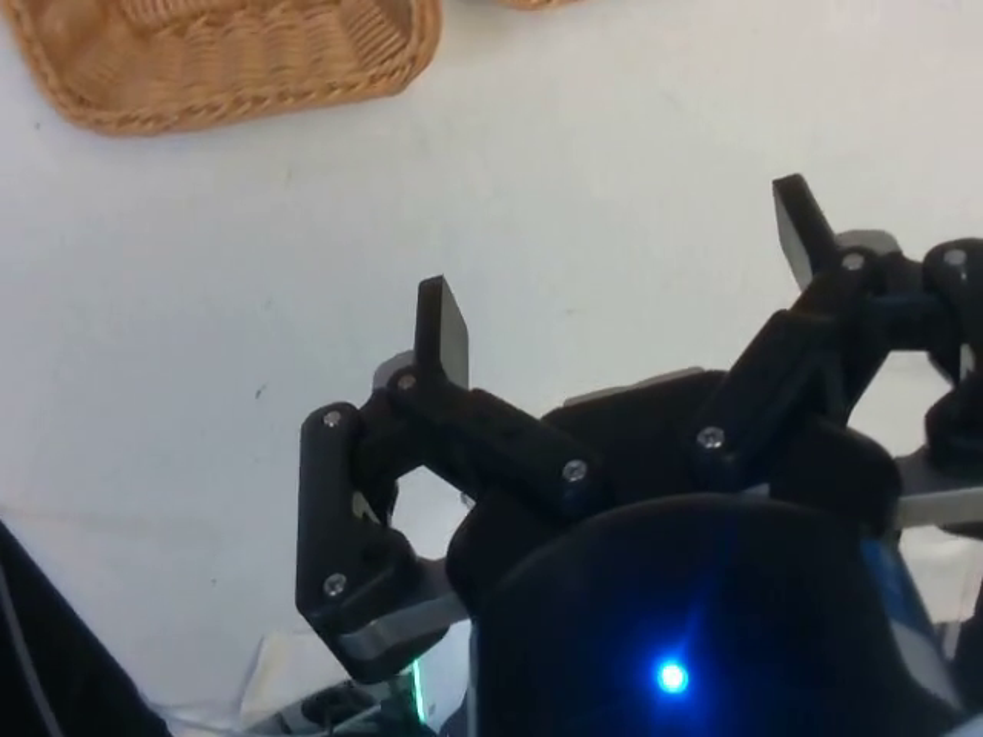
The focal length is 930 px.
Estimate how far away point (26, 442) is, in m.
0.661
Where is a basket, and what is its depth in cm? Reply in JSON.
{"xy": [232, 52], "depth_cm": 48.0}
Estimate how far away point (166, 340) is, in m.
0.619
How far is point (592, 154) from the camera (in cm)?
56.9
